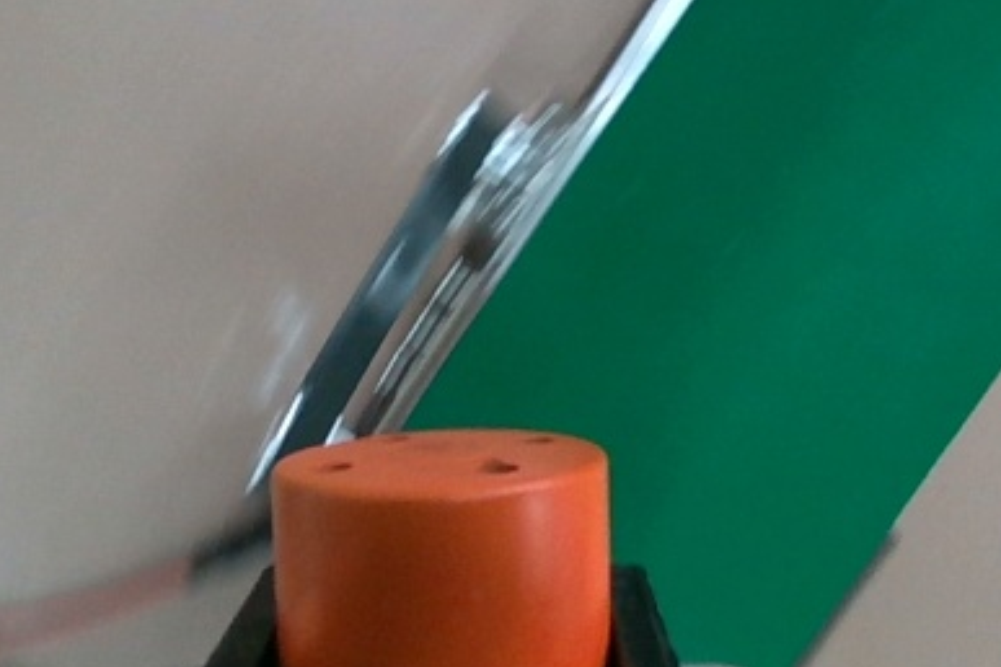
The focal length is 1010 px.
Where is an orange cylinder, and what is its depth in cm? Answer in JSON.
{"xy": [441, 603], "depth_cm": 11.1}
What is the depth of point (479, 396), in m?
0.275
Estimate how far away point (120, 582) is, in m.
0.338
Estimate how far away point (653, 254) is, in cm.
27.5
